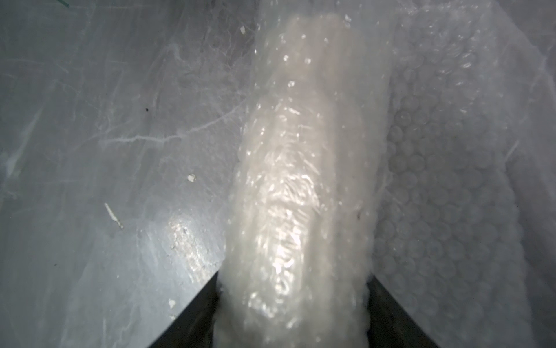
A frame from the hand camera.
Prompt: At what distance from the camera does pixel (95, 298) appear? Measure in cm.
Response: 11.6 centimeters or so.

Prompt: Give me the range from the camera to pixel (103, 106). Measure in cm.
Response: I'd say 13.0 centimeters.

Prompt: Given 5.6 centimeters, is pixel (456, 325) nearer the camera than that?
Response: No

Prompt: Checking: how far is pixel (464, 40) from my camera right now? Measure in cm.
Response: About 13.8 centimeters.

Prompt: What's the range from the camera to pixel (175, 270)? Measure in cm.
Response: Its depth is about 11.8 centimeters.

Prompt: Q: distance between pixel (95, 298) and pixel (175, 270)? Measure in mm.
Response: Estimated: 48 millimeters.

